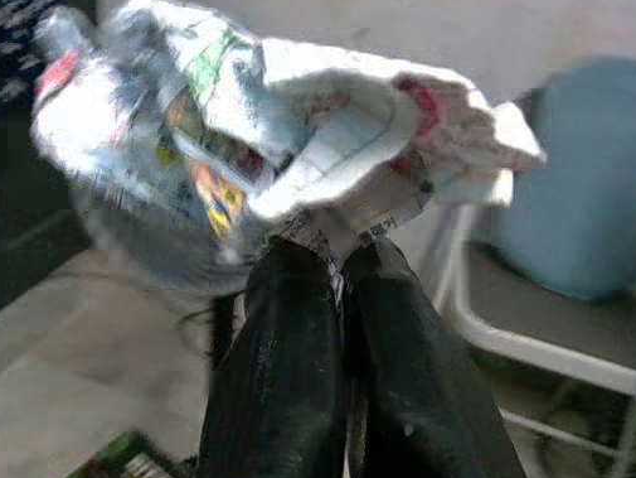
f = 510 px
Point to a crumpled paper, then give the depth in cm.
(266, 148), 7.6cm
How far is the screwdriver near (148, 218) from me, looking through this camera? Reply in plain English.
I can't spot any screwdriver.
